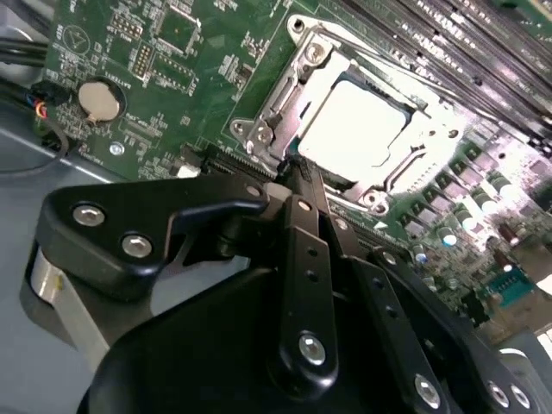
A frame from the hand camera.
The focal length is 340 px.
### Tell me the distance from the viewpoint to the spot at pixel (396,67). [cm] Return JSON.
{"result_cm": 15.7}

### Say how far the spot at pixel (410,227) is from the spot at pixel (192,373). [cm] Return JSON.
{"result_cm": 17.2}

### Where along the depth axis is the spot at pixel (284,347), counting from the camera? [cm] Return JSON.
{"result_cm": 6.2}

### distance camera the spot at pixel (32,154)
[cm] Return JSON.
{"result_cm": 17.9}

